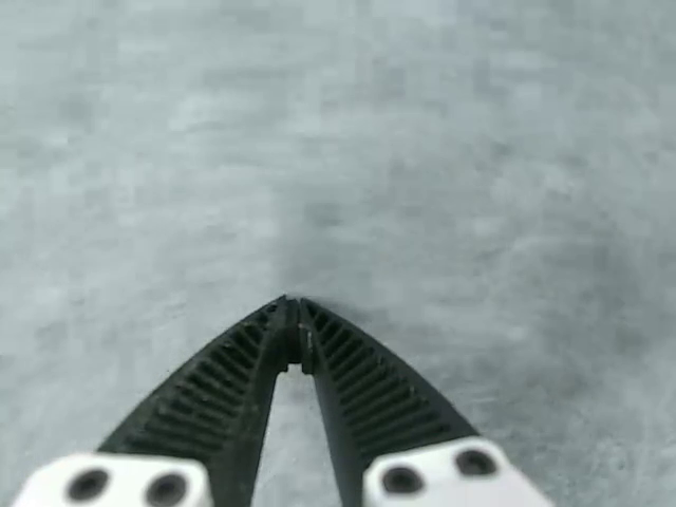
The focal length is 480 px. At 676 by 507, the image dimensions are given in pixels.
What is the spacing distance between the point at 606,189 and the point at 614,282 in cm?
2.7

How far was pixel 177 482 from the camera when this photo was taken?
0.074 meters

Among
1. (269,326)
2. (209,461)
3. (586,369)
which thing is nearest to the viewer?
(209,461)

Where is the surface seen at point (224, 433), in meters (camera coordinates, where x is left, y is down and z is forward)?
(0.019, 0.033, 0.086)

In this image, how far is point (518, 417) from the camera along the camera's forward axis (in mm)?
147

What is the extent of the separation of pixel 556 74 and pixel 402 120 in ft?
0.126

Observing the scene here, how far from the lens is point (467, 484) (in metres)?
0.073

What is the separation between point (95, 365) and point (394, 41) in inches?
4.73

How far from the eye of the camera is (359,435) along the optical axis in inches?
3.43

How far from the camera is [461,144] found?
12.3 centimetres

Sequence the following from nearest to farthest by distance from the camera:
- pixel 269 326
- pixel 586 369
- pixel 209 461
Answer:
1. pixel 209 461
2. pixel 269 326
3. pixel 586 369

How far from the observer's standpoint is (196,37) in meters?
0.113

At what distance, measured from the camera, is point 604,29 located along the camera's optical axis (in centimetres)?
11.4

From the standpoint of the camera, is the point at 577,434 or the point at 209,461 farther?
the point at 577,434

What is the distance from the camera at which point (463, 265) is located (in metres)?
0.133

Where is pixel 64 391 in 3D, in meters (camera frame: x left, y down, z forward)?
(0.078, 0.042, 0.142)

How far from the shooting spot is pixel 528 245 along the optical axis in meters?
0.132

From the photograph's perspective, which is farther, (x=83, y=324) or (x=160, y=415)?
(x=83, y=324)

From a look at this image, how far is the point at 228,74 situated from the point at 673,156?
0.378 ft

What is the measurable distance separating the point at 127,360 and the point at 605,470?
152 millimetres

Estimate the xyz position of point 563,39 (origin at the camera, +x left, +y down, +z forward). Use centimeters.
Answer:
(-5.5, -4.9, 11.4)

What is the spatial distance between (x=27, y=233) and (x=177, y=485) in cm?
8.7

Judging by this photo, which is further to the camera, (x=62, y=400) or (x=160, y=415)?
(x=62, y=400)
